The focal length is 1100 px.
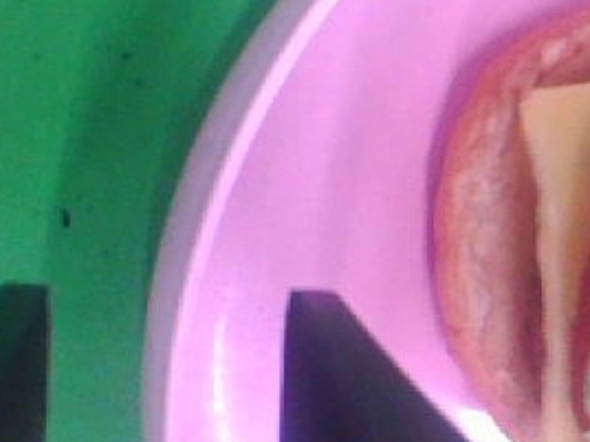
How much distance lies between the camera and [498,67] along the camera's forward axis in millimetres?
219

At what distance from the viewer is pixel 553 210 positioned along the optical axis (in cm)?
19.4

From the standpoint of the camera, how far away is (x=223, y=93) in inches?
7.90

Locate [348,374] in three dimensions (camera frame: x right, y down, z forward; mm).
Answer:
(5, 15, 113)

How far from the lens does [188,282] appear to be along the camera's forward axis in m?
0.180

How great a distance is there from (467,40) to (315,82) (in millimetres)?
37

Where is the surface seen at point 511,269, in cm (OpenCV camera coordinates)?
(3.8, 0.8, 20.3)

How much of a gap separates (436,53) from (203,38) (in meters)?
0.048

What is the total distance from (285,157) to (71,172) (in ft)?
0.132

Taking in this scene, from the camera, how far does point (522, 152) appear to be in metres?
0.202

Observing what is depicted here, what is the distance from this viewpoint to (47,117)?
19.2 cm

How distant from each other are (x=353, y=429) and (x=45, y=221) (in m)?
0.101

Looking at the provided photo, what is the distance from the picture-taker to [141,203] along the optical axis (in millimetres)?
205

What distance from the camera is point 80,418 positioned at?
0.686 ft

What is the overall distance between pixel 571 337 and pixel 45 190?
0.305ft

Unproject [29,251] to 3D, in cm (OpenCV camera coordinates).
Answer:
(-4.8, 0.6, 19.6)

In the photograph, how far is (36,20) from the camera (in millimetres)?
187

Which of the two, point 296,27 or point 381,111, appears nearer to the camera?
point 296,27

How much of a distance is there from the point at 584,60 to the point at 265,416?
0.091m

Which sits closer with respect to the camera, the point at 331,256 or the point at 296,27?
the point at 296,27
